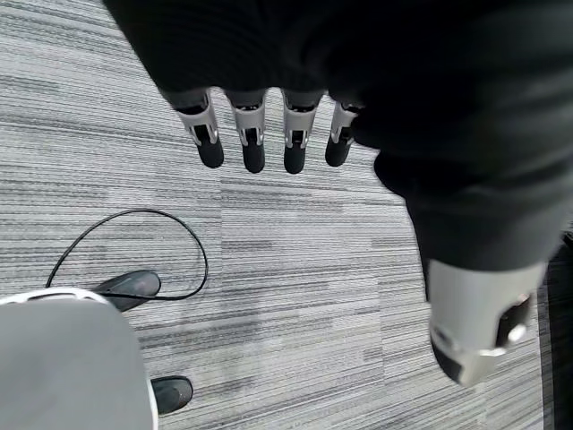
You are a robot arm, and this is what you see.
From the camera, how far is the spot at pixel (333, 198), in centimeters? ~80.7 centimeters
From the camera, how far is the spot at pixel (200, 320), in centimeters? ~63.4 centimeters
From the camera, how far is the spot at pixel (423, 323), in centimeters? ~92.7 centimeters
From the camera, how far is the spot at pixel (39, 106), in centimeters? ~54.4 centimeters
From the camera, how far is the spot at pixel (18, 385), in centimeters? ~14.3 centimeters
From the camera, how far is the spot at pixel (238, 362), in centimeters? ~66.2 centimeters
